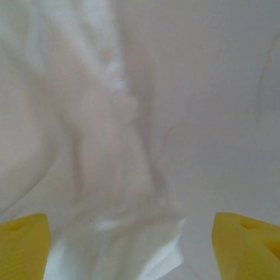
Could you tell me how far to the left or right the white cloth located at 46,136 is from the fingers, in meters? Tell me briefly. My estimate is 0.057 m to the left.
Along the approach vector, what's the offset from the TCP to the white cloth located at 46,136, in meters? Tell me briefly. 0.091 m.
